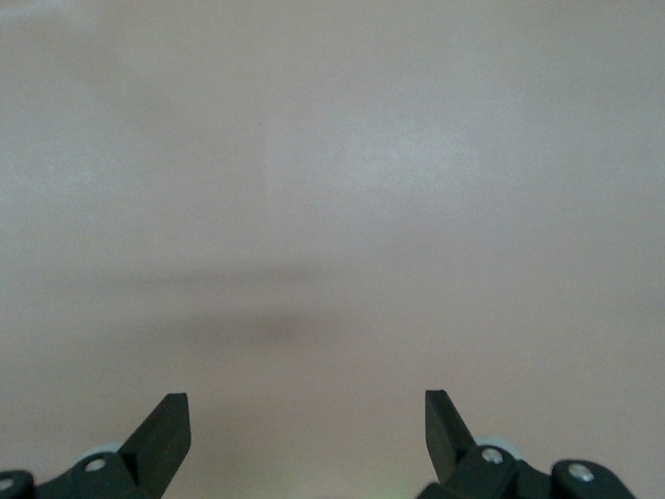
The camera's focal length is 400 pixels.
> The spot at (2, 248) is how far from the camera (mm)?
It's roughly 650 mm from the lens.
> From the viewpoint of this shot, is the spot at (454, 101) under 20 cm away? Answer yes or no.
No
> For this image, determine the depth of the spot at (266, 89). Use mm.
Roughly 615 mm.
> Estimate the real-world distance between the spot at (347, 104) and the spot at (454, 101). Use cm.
My estimate is 16.3 cm.
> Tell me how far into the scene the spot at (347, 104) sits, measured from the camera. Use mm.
Its depth is about 615 mm.
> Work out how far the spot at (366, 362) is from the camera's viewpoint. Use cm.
Around 65.8 cm.
